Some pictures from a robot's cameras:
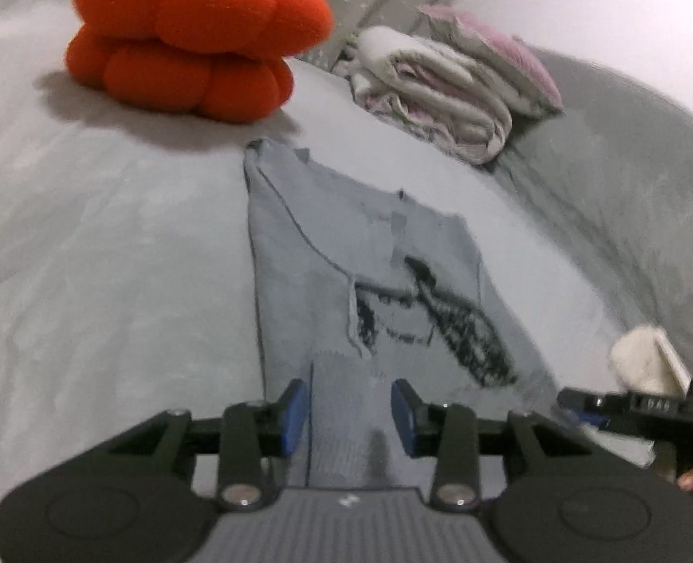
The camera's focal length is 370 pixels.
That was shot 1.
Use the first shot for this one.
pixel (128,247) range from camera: 20 centimetres
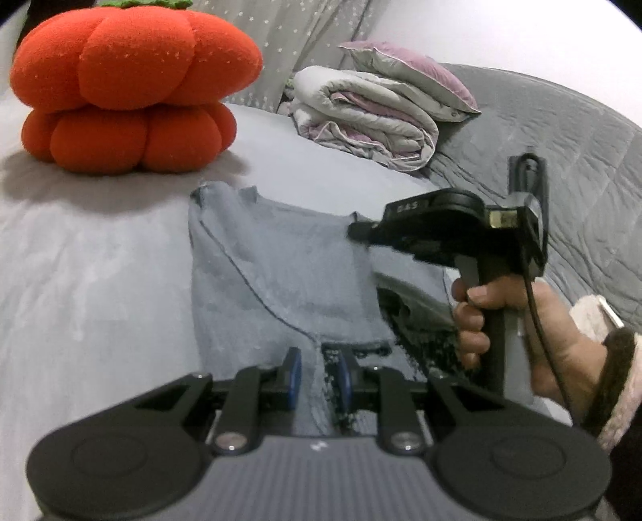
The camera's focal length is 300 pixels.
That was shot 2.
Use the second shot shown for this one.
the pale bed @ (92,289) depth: 16 centimetres
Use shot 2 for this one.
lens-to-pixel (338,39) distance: 167 centimetres
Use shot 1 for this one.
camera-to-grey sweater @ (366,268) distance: 31 centimetres
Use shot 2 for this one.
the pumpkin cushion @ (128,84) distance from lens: 19 centimetres
